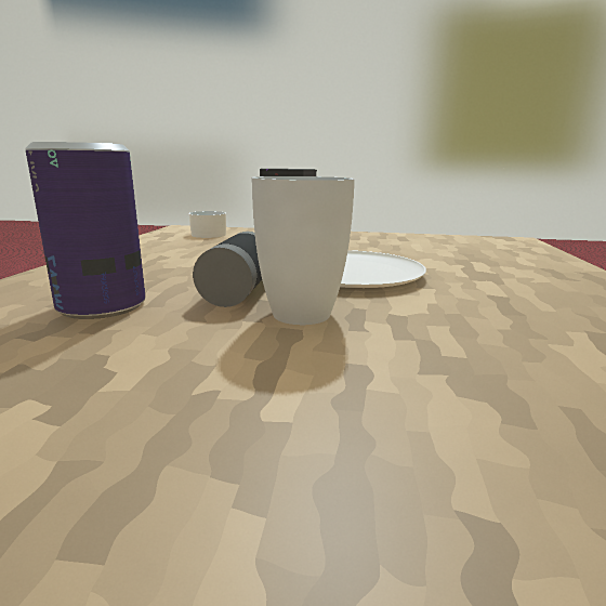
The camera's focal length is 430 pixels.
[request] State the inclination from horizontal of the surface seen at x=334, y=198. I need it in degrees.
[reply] 90
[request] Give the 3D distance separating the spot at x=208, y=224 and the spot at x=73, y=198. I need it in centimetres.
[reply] 36.0
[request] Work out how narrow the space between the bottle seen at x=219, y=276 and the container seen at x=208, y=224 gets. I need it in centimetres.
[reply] 21.5
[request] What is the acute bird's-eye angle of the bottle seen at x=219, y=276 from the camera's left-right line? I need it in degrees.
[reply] 82
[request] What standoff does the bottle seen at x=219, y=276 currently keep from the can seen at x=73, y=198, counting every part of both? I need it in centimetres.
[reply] 4.0
